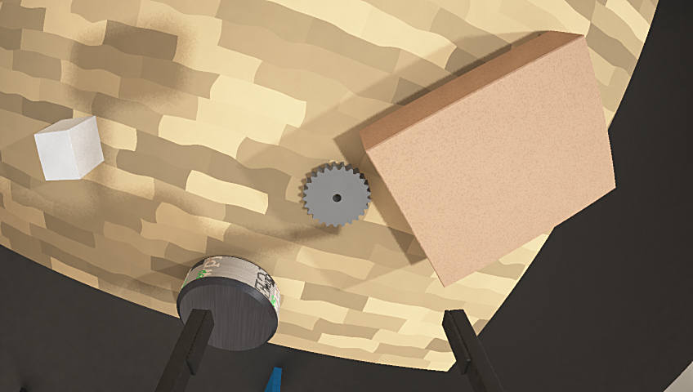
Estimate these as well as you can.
What distance separates the gear at <334, 184> from the camera?
Answer:
24.5 cm
quick check: the box at <497, 154> or the can at <232, 302> closer to cam?
Answer:
the box
How far from the camera would you say the cube at <70, 148> is?
Answer:
19.1 cm
how far is the gear at <334, 184> from the point at <423, 7> in real life
Answer:
13.2 cm
Distance, the box at <497, 154> to the point at <450, 251>?
Answer:
7.4 cm
Can you measure the cube at <70, 148> to the can at <232, 302>?
Answer:
16.3 cm
Which would the camera see as farther away: the point at <13, 263> or the point at <302, 71>?
Answer:
the point at <13, 263>
camera to the point at <423, 7> distance pls
Answer:
20.3 cm
